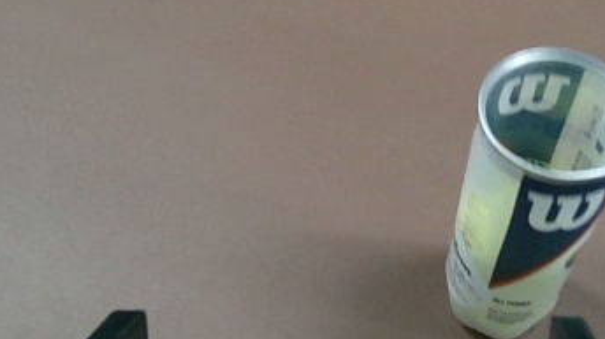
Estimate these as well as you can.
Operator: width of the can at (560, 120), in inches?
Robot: 2.7 in
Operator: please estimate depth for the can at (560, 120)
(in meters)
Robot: 0.357 m
